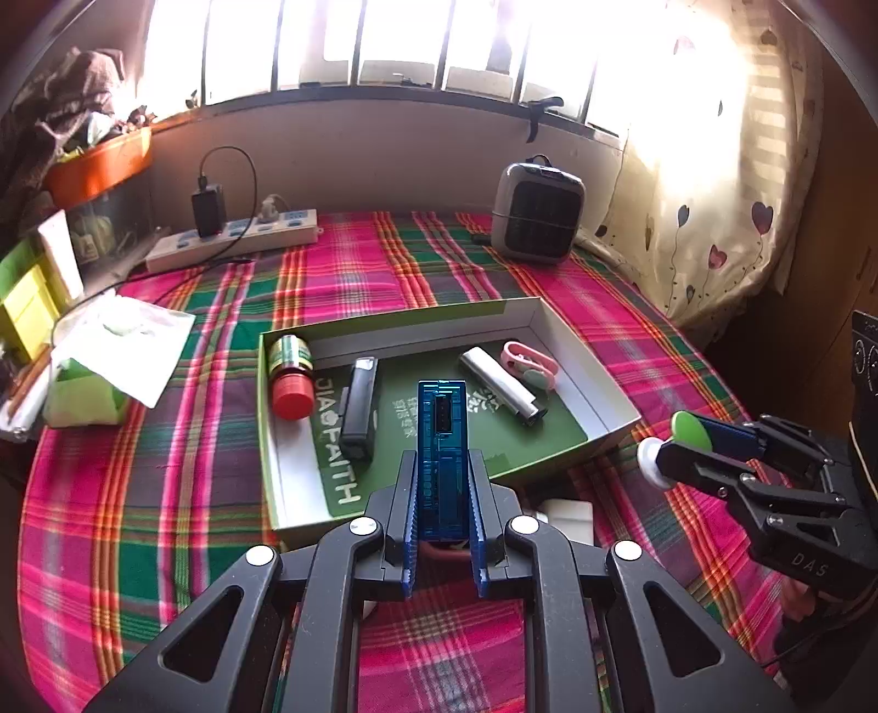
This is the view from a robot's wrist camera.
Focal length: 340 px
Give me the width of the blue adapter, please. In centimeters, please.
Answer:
1.6
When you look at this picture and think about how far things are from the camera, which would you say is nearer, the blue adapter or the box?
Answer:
blue adapter
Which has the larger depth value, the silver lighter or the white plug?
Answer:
silver lighter
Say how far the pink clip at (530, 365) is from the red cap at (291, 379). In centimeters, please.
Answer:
17.5
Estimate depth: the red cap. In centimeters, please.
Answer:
20.0
